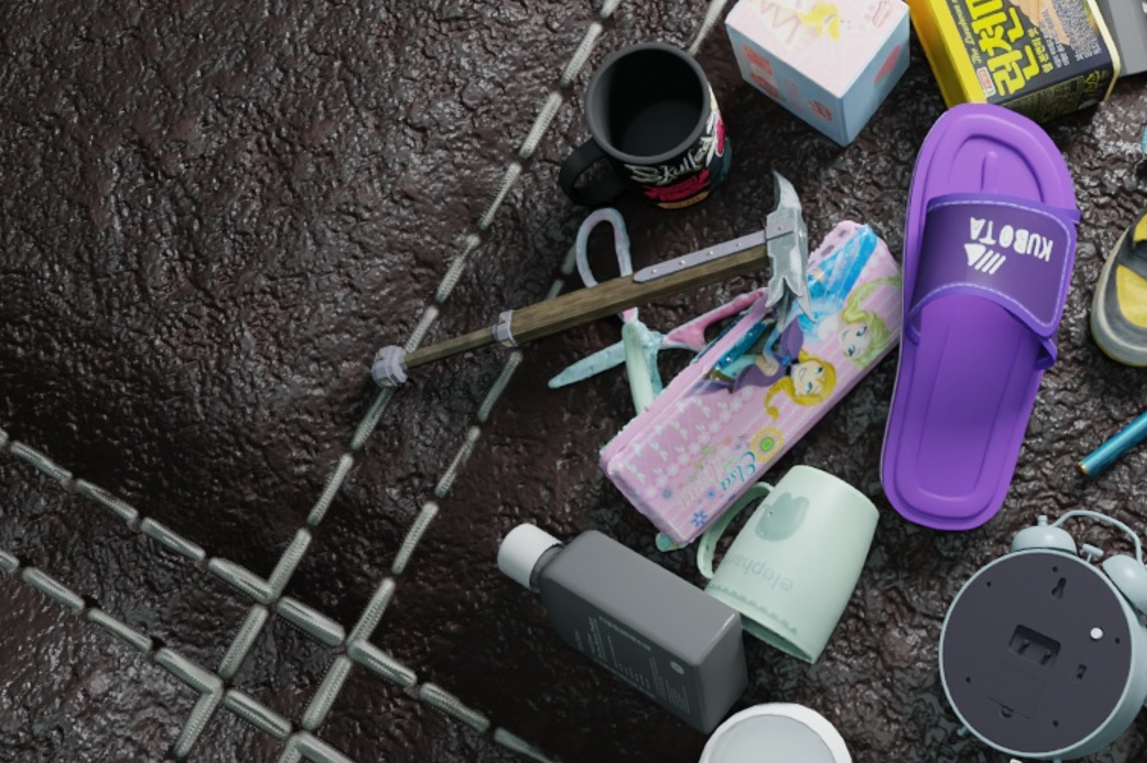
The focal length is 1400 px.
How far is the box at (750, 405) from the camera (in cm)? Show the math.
Opposite edges: (632, 507), (890, 252)
Physical size across the line of sight: about 23.7 cm
Size in the image = sqrt((890 - 632)^2 + (507 - 252)^2) = 363 px
Distance = focal length * physical size / size in the image = 1400 * 23.7 / 363 = 91.4 cm
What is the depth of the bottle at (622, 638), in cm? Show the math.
Opposite edges: (506, 533), (744, 689)
Physical size across the line of sight: about 17.8 cm
Size in the image = sqrt((744 - 506)^2 + (689 - 533)^2) = 285 px
Distance = focal length * physical size / size in the image = 1400 * 17.8 / 285 = 87.4 cm
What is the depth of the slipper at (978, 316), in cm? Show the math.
Opposite edges: (1005, 109), (960, 531)
Physical size across the line of sight: about 26.0 cm
Size in the image = sqrt((1005 - 960)^2 + (531 - 109)^2) = 424 px
Distance = focal length * physical size / size in the image = 1400 * 26.0 / 424 = 85.8 cm
